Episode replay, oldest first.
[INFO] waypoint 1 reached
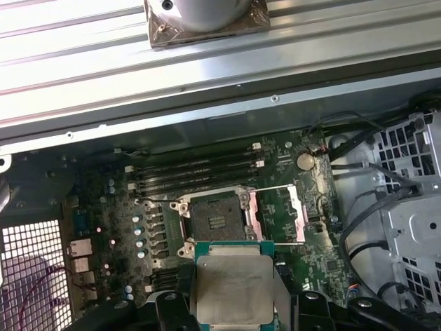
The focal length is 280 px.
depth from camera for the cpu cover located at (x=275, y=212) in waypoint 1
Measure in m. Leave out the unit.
0.324

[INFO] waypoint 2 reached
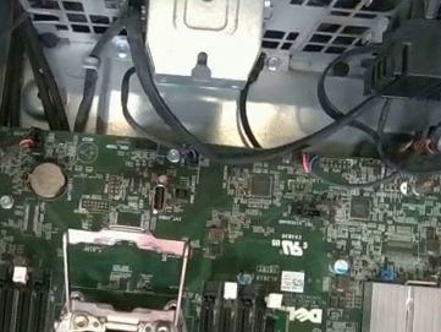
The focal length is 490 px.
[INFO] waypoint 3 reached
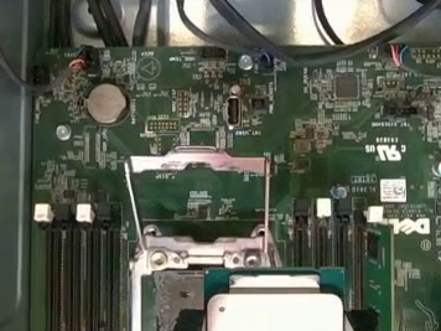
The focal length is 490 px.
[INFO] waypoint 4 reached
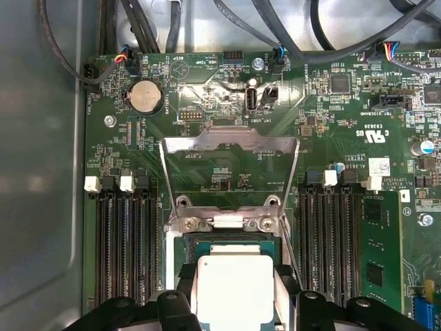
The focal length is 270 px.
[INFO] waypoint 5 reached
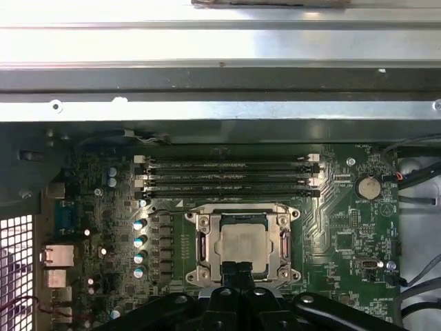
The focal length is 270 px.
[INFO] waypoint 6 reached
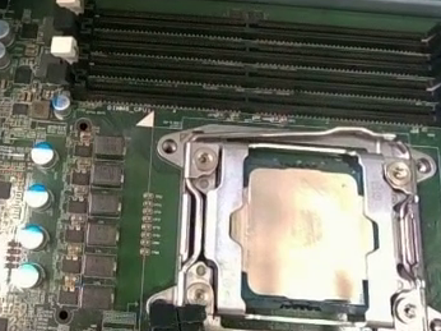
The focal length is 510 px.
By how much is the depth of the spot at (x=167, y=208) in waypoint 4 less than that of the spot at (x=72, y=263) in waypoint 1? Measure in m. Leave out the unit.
0.124

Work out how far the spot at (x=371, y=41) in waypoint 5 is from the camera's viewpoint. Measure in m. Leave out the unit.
0.274

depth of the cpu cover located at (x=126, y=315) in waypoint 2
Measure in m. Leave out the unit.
0.254

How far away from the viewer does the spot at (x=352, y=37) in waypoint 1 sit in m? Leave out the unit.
0.361

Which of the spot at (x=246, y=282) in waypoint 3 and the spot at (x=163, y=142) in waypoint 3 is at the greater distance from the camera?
spot at (x=163, y=142) in waypoint 3

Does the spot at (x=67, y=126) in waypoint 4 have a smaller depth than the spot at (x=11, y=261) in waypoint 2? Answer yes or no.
yes

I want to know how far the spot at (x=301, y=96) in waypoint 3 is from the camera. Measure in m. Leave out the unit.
0.249

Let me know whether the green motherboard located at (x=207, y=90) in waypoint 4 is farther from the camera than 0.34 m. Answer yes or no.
no

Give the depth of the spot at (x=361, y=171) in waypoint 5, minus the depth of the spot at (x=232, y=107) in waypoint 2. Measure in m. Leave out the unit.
-0.060

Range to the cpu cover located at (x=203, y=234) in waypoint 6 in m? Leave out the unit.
0.176

